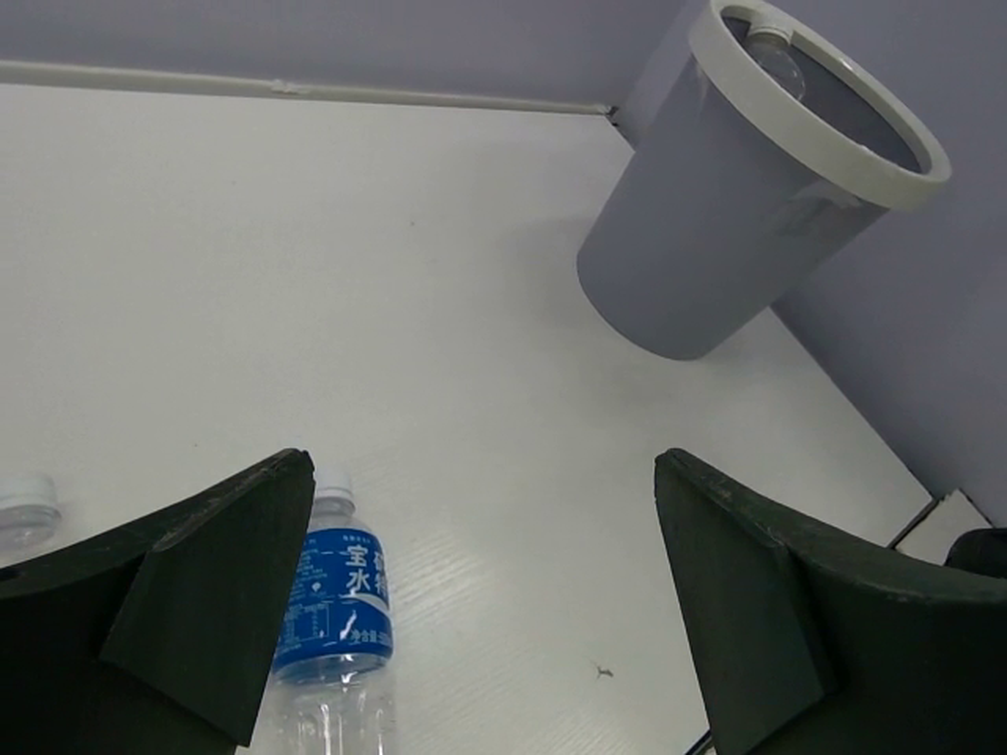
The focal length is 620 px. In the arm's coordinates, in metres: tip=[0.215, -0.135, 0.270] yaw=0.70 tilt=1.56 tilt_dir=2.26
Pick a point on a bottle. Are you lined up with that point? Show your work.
Bottle: pixel (334, 708)
Going straight down, the gripper lands at: (316, 673)
Gap right in the image ≈ 0.017 m
Gap up in the image ≈ -0.009 m
Image right, in the arm's axes = (cos(yaw), sin(yaw)) = (cos(0.70), sin(0.70)) = (0.765, 0.644)
Image up, in the arm's axes = (-sin(yaw), cos(yaw)) = (-0.644, 0.765)
Move = gap right · image right + gap up · image up = 0.017 · (0.765, 0.644) + (-0.009) · (-0.644, 0.765) = (0.019, 0.004) m
Target = tip + move = (0.215, -0.135) + (0.019, 0.004) = (0.234, -0.131) m
Length of the move = √(0.019² + 0.004²) = 0.019 m
Lined up (within 0.02 m)? 0.019 < 0.02, so yes
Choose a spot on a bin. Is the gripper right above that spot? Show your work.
Bin: pixel (749, 181)
Going straight down, the gripper lands at: (316, 673)
Gap right in the image ≈ 0.245 m
Gap up in the image ≈ 0.349 m
Image right, in the arm's axes = (cos(yaw), sin(yaw)) = (cos(0.70), sin(0.70)) = (0.765, 0.644)
Image up, in the arm's axes = (-sin(yaw), cos(yaw)) = (-0.644, 0.765)
Move = gap right · image right + gap up · image up = 0.245 · (0.765, 0.644) + 0.349 · (-0.644, 0.765) = (-0.037, 0.425) m
Target = tip + move = (0.215, -0.135) + (-0.037, 0.425) = (0.178, 0.290) m
Length of the move = √((-0.037)² + 0.425²) = 0.427 m
Lined up (within 0.02 m)? 0.427 ≥ 0.02, so no
